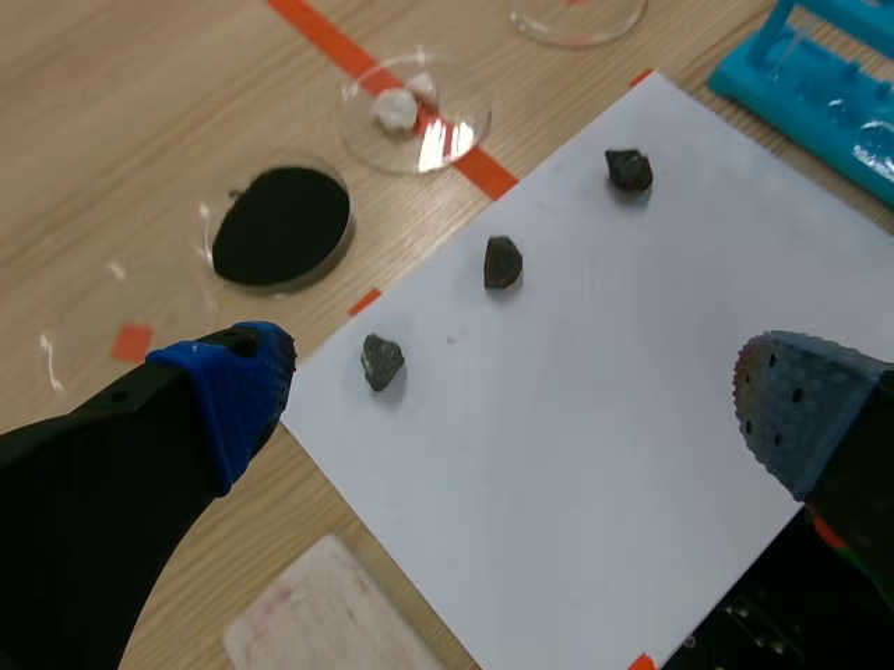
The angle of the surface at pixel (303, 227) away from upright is 86 degrees.
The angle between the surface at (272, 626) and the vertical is 89 degrees.
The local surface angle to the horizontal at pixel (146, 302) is 0 degrees.
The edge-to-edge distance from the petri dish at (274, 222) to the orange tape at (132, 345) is 1.7 in.
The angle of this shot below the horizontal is 69 degrees.
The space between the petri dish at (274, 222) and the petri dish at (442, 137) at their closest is 0.6 in.
